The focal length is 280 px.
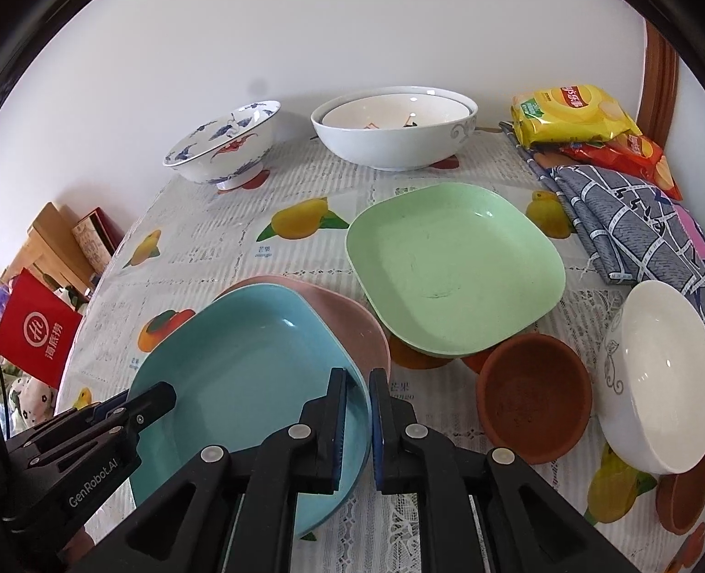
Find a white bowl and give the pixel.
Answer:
[659,382]

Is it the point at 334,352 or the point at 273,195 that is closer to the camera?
the point at 334,352

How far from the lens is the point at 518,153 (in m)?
0.302

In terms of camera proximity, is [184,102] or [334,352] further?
[184,102]

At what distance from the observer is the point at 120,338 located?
0.228 m

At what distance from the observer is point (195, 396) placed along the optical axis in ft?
0.482

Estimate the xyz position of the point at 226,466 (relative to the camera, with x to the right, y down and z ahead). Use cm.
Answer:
(-3.4, 4.7, 5.8)

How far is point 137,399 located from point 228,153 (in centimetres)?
27.4

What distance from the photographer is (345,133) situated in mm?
242

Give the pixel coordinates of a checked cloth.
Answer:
(627, 227)

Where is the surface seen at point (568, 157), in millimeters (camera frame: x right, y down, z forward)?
(295, -186, 274)

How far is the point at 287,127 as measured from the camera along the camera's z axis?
41.2 cm

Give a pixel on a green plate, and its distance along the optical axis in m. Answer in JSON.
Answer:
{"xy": [452, 267], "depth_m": 0.206}

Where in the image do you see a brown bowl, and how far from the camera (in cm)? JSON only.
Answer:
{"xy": [535, 398], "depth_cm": 13.1}

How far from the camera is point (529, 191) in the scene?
0.242 meters

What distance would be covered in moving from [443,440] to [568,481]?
128mm

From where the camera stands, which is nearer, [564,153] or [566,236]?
[566,236]

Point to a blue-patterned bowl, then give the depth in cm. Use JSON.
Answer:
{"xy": [224, 146], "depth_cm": 26.6}

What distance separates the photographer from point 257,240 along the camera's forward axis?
0.260 metres

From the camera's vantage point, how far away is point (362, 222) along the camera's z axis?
21.4 centimetres

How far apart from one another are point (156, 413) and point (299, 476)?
0.398 ft

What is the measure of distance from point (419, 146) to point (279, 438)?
26.0 cm

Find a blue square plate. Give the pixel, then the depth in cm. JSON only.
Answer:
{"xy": [246, 382], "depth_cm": 14.8}
